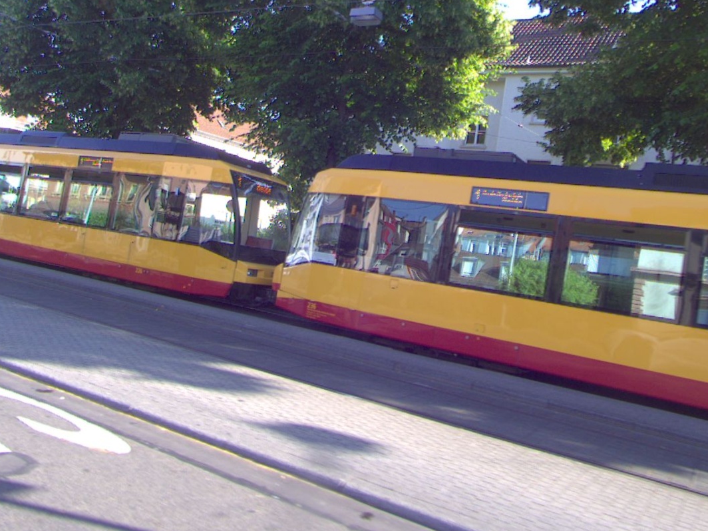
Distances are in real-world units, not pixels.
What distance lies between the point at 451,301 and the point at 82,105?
18.4 metres

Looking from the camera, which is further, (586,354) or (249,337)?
(249,337)

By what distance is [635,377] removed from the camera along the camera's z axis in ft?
29.3

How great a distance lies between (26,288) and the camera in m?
12.3

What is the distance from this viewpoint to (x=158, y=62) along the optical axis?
21685mm

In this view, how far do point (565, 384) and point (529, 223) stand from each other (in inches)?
119

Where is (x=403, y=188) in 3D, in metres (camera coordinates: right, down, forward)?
(0.85, -1.25, 11.07)

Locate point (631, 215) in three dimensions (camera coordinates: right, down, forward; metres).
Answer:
(3.92, -0.68, 9.17)

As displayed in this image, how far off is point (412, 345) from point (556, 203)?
10.7 feet

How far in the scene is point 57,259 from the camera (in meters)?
15.7

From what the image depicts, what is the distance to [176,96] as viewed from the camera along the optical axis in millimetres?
23331

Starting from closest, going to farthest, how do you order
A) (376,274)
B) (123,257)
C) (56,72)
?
(376,274), (123,257), (56,72)

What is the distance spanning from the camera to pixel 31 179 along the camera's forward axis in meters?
16.4

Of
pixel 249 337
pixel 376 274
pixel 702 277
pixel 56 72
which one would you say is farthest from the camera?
pixel 56 72

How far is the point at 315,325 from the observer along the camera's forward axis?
1366cm

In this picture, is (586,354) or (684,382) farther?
(586,354)

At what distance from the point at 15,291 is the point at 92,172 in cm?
449

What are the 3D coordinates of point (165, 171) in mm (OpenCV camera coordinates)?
(-4037, -1943, 14073)

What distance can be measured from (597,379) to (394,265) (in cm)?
367

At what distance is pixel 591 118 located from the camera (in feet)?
48.2

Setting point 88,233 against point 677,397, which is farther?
point 88,233

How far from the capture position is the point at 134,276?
14.3m

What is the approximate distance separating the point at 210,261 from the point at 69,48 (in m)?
11.5
